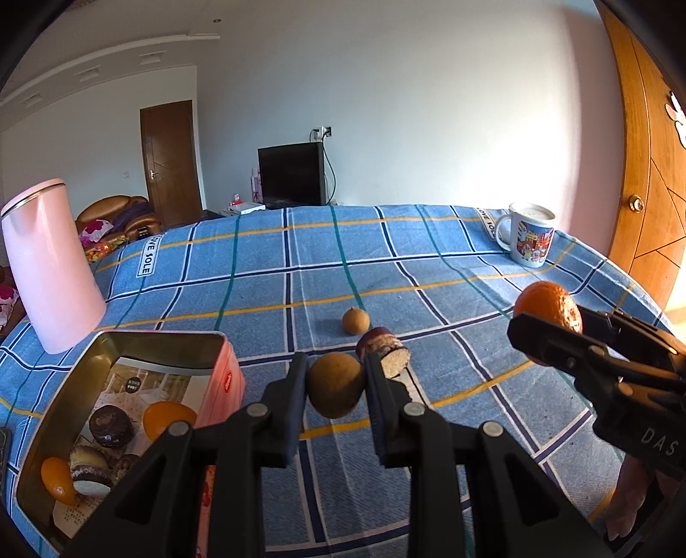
If the printed mug at (532, 223) is dragged toward the small brown fruit at (356, 320), which side of the printed mug at (532, 223) trails, right or left?
right
Asked which side of the printed mug at (532, 223) the small brown fruit at (356, 320) is on, which answer would be a lie, right or left?
right
To make 'the small brown fruit at (356, 320) is ___ the camera than the round brown fruit at (337, 380)' true, which would you put in the blank, farther from or closer to?
farther from
